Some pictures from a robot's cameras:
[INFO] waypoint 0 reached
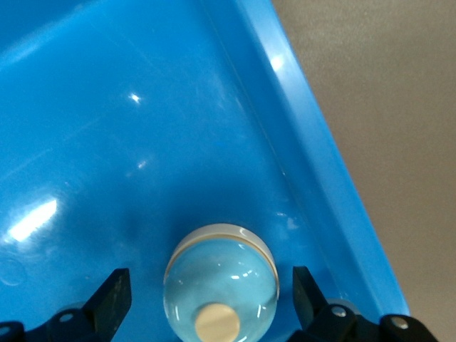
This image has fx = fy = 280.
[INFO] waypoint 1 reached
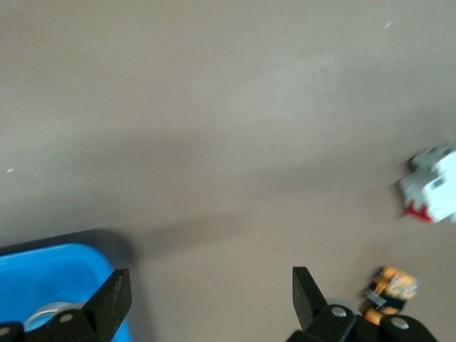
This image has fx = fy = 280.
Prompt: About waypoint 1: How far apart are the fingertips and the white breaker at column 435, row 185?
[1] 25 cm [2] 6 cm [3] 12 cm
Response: [1] 25 cm

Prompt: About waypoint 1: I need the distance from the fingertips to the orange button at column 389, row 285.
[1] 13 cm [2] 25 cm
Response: [2] 25 cm

